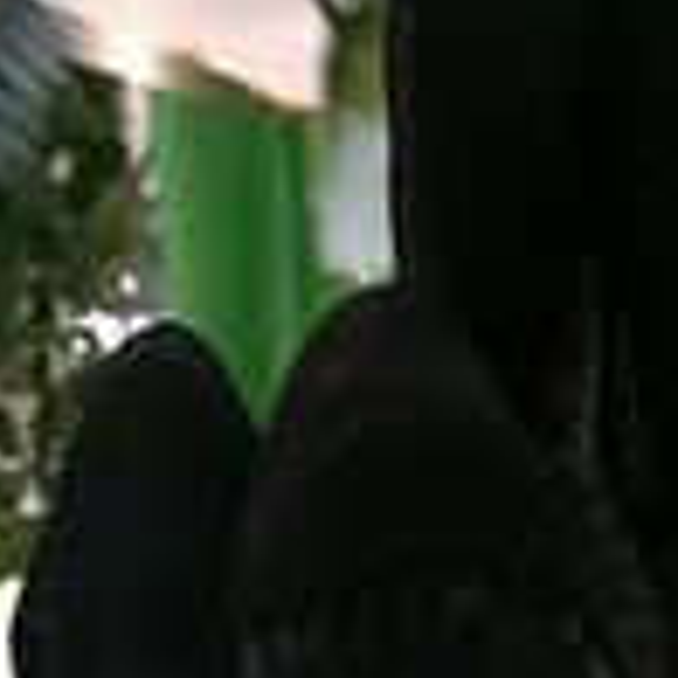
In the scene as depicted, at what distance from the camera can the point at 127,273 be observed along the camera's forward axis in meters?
2.662

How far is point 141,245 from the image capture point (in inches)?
104.44

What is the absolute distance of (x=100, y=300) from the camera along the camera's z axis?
8.768 feet

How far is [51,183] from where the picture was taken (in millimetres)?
2643

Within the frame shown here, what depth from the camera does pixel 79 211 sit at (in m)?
2.675

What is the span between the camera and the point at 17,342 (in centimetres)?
268.8

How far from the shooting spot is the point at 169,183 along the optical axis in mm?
1372

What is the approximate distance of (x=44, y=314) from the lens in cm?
267.8

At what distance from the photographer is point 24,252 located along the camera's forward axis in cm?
265.6
